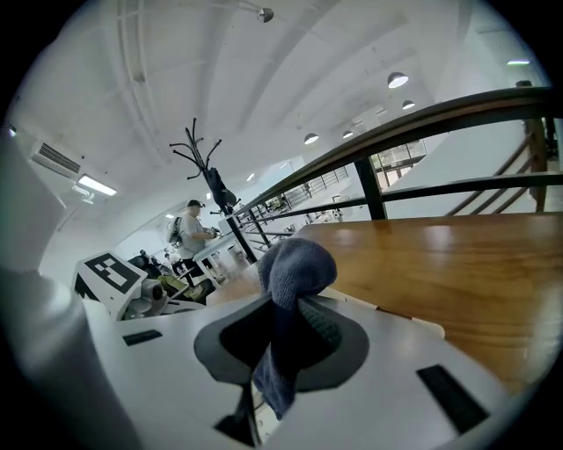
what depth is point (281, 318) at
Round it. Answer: 9 centimetres, roughly.
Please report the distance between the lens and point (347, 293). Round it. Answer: 24 centimetres or so.
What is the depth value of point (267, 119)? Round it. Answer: Somewhere near 426 centimetres.
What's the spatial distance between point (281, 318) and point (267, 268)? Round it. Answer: About 4 centimetres apart.
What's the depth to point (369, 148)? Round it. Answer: Looks like 34 centimetres.
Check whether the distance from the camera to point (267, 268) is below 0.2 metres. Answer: yes
